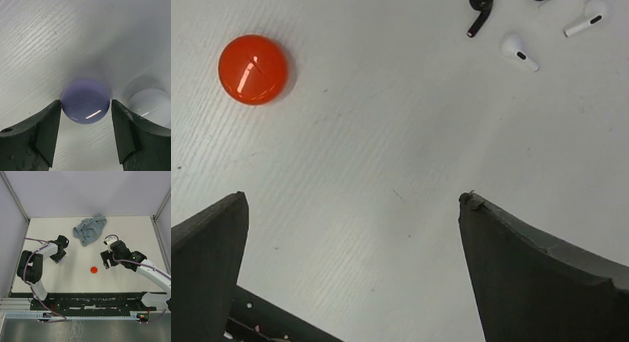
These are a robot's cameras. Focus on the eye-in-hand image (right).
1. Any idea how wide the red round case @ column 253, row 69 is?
~0.050 meters.
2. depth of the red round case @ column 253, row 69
~0.282 meters.
